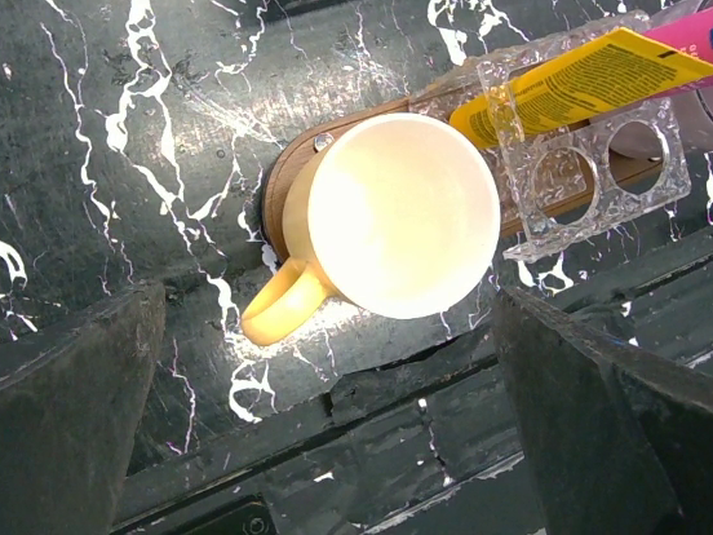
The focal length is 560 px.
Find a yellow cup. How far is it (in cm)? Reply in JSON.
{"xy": [392, 206], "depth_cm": 22.4}
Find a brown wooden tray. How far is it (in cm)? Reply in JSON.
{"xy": [632, 169], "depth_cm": 36.5}
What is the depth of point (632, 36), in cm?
19.0
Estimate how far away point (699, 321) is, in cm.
42.3
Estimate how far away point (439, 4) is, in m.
0.366
